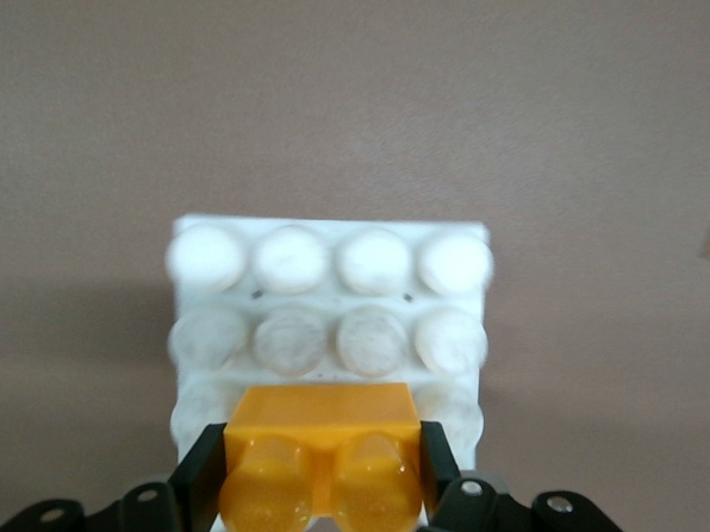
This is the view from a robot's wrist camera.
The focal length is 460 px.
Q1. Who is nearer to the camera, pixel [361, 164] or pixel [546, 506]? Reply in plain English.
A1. The closer one is pixel [546, 506].

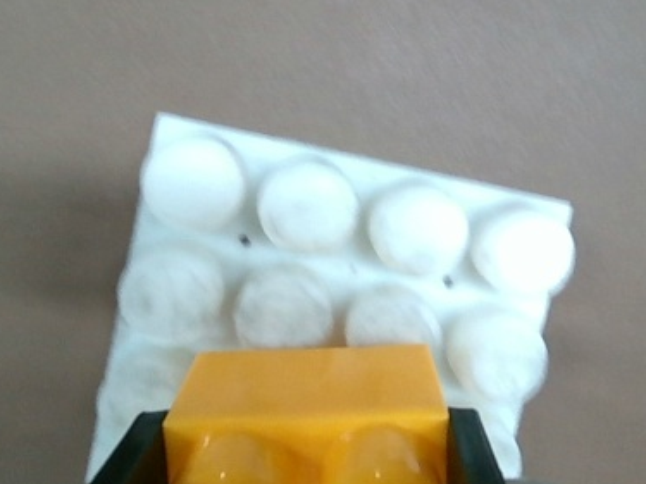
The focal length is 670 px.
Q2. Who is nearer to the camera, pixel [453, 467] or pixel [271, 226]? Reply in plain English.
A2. The closer one is pixel [453, 467].

